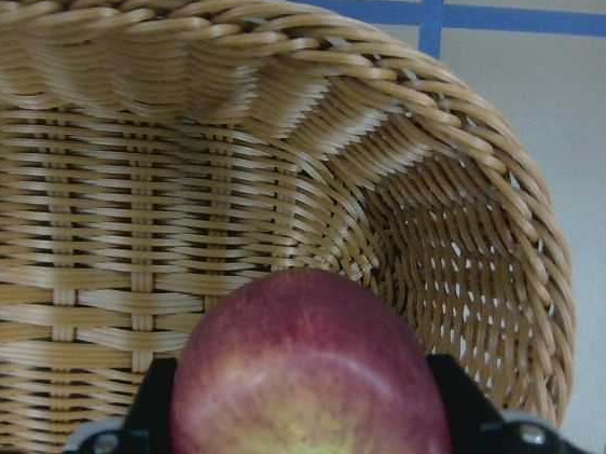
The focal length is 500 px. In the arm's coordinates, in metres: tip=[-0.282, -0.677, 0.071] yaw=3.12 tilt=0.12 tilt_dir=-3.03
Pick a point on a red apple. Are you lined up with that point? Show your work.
Red apple: pixel (300, 365)
Going straight down, the gripper lands at: (275, 315)
Gap right in the picture ~ -0.006 m (measured parallel to the ground, though from here the point appears right of the landing spot)
Gap up in the picture ~ 0.020 m (measured parallel to the ground, though from here the point appears below the landing spot)
Picture right, in the arm's axes = (cos(yaw), sin(yaw)) = (cos(3.12), sin(3.12)) = (-1.000, 0.022)
Picture up, in the arm's axes = (-sin(yaw), cos(yaw)) = (-0.022, -1.000)
Move = gap right * picture right + gap up * picture up = -0.006 * (-1.000, 0.022) + 0.020 * (-0.022, -1.000) = (0.006, -0.020) m
Goal = tip + move = (-0.282, -0.677) + (0.006, -0.020) = (-0.276, -0.697) m
Length of the move = sqrt(0.006**2 + (-0.020)**2) = 0.021 m
Lined up (within 0.02 m)? 0.021 >= 0.02, so no
